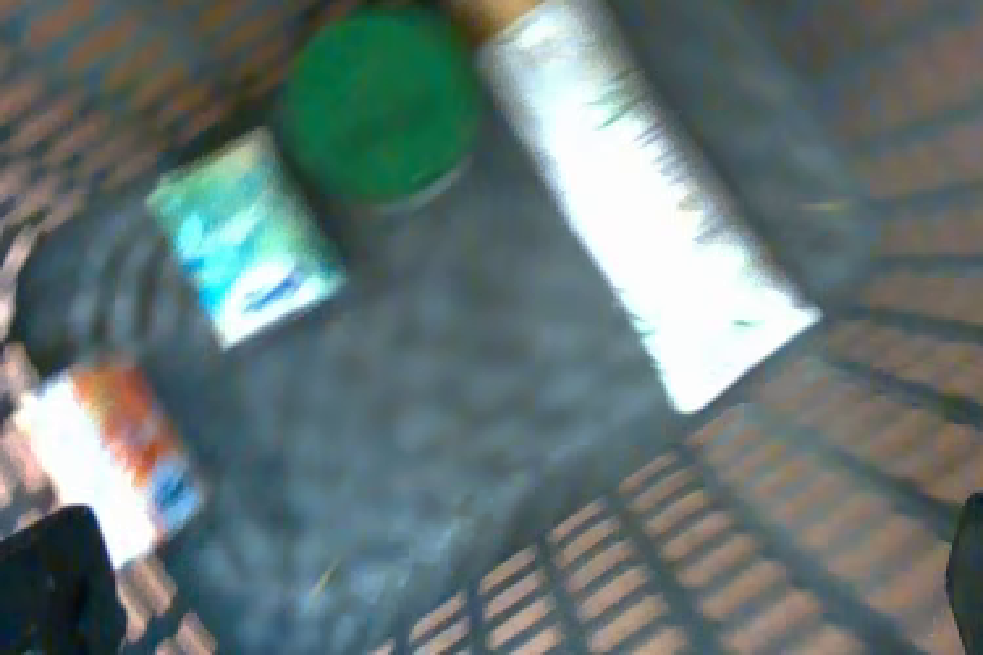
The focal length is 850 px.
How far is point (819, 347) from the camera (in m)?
0.373
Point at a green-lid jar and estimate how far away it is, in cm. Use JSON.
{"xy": [381, 106], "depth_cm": 31.0}
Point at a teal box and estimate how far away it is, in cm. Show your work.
Location: (242, 239)
Endpoints: (207, 159), (287, 318)
Apparent span = sqrt((287 - 207)**2 + (318 - 159)**2) = 178 px
Real span ~ 7.6 cm
Distance from the camera = focal length * real span / apparent span = 850 * 7.6 / 178 = 36.3 cm
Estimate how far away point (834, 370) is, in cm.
34.5
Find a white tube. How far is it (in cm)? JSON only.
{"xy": [630, 168], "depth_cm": 35.5}
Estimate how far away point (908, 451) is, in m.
0.267
